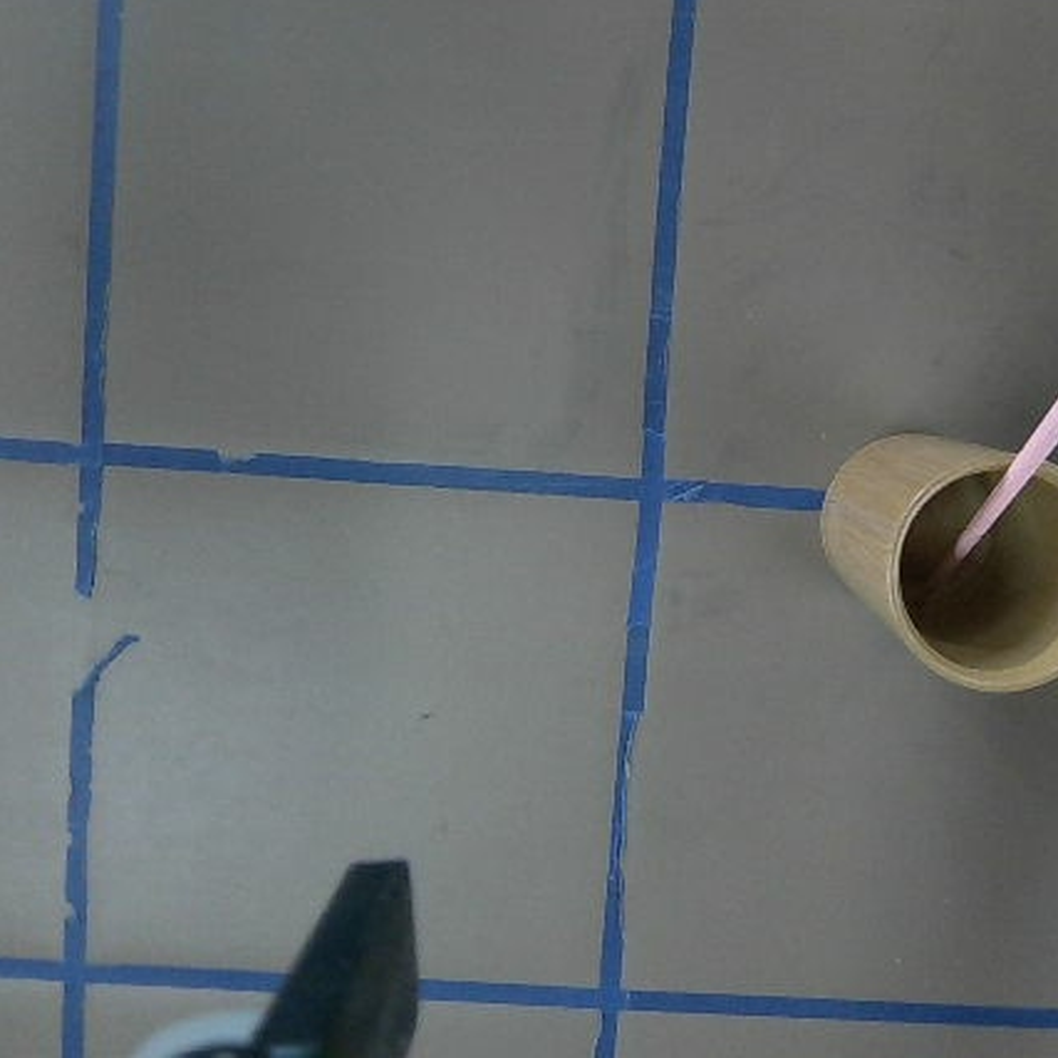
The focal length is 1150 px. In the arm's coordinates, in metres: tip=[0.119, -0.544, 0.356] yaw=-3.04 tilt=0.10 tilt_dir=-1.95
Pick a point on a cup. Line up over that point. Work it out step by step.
Cup: at (1027, 605)
Where the gripper would land: (666, 571)
Offset right in the image ≈ 0.138 m
Offset up in the image ≈ -0.008 m
Image right, in the arm's axes = (cos(yaw), sin(yaw)) = (cos(-3.04), sin(-3.04)) = (-0.995, -0.101)
Image up, in the arm's axes = (-sin(yaw), cos(yaw)) = (0.101, -0.995)
Move = offset right * image right + offset up * image up = 0.138 * (-0.995, -0.101) + (-0.008) * (0.101, -0.995) = (-0.138, -0.006) m
Target = tip + move = (0.119, -0.544) + (-0.138, -0.006) = (-0.019, -0.550) m
Distance to move = sqrt((-0.138)^2 + (-0.006)^2) = 0.138 m
Lined up to begin with (within 0.02 m)? 0.138 >= 0.02, so no
